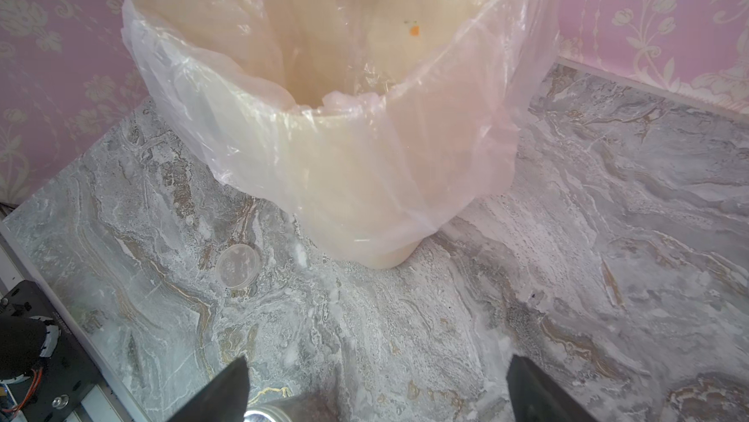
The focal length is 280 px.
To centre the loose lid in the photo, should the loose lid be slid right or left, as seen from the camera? right
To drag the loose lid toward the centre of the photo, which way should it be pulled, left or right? right
